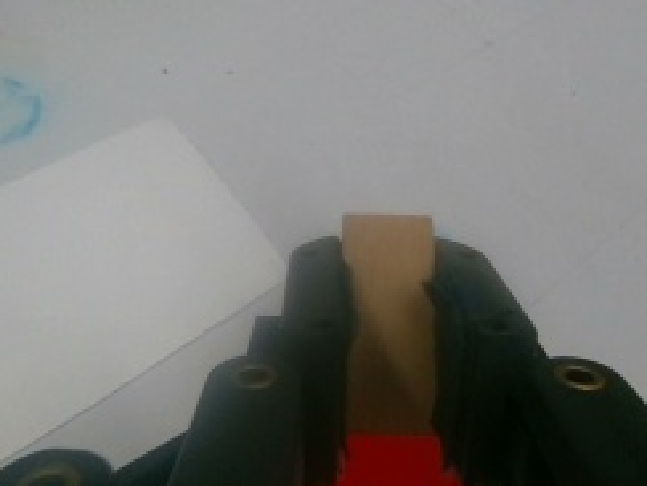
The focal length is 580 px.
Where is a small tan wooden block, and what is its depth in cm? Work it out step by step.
Location: (388, 240)
Edges: (388, 216), (388, 431)
Size in pixels = 431 - 216 = 215 px
Physical size: about 4.0 cm
Distance from the camera = focal length * physical size / size in pixels = 580 * 4.0 / 215 = 10.8 cm
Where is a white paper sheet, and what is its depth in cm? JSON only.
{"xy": [11, 306], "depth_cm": 21.1}
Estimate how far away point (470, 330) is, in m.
0.081
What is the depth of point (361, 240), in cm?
10.8
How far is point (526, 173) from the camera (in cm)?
27.3
